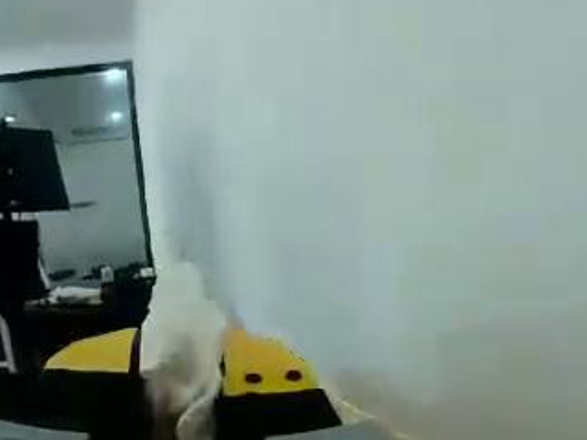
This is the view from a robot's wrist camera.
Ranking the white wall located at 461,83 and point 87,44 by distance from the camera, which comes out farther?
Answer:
point 87,44
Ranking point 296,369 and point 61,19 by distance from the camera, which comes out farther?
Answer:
point 61,19
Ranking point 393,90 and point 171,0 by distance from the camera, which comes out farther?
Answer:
point 171,0
